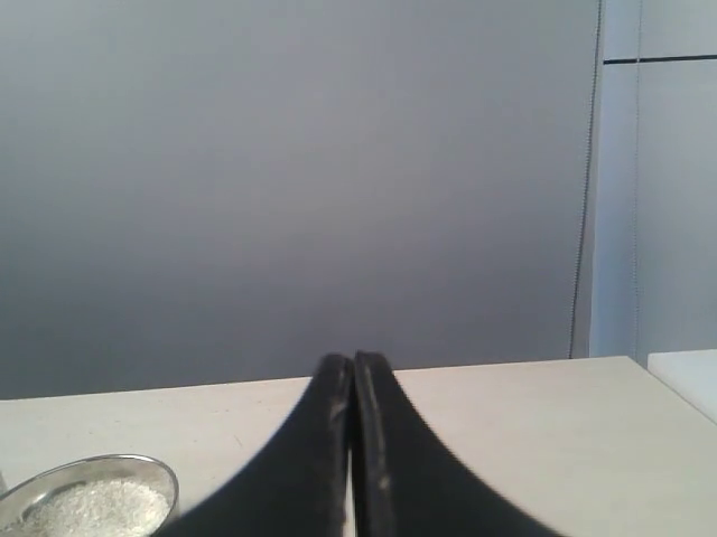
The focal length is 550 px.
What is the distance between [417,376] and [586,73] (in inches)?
22.42

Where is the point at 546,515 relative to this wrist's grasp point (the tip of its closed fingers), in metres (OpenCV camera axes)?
(0.152, 0.185, 0.328)

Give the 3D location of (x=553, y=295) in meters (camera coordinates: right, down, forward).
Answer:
(0.351, 0.090, 0.991)

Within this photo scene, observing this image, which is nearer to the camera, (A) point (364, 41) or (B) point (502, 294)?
(A) point (364, 41)

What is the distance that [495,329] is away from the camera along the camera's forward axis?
3.278ft

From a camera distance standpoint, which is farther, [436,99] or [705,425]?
[436,99]

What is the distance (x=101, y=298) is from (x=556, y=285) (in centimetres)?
77.5

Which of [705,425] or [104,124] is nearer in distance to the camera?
[705,425]

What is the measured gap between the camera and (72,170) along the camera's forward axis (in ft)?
2.795

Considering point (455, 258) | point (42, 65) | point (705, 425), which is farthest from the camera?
point (455, 258)

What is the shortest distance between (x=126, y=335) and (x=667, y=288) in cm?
90.3

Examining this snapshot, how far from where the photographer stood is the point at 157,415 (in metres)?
0.647

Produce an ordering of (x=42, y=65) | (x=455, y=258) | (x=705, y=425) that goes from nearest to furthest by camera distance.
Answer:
(x=705, y=425)
(x=42, y=65)
(x=455, y=258)

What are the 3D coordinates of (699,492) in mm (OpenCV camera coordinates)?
(283, 205, 460)

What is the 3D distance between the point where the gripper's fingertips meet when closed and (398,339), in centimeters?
88.0

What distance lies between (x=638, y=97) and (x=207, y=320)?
788 millimetres

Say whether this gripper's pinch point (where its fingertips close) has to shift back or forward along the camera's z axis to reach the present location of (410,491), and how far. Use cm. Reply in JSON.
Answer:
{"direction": "back", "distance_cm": 5.1}

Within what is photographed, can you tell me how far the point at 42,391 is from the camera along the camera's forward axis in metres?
0.933

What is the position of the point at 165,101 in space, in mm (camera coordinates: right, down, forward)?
(-290, -218, 840)

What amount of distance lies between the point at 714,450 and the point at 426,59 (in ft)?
2.084

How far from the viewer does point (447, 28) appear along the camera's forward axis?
0.857 metres

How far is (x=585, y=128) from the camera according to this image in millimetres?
922

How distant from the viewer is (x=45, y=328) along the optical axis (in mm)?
908

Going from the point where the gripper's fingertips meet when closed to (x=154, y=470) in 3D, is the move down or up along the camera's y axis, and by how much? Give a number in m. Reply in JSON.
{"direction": "down", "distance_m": 0.149}

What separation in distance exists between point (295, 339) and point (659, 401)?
0.565 metres

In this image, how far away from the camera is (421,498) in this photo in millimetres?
68

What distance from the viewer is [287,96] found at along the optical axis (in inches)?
33.72
